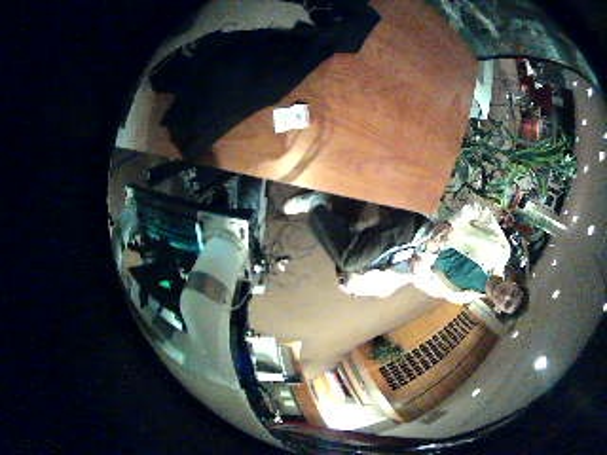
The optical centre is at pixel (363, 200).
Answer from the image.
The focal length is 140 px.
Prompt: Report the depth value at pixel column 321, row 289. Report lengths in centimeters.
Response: Maybe 136.4cm.

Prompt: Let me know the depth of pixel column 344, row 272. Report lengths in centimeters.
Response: 67.6cm from the camera.

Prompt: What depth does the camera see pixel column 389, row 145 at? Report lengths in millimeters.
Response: Depth: 266mm.

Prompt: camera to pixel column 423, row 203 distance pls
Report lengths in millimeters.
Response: Somewhere near 374mm.

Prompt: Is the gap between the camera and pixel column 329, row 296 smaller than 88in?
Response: Yes

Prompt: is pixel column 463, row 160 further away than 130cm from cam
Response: No

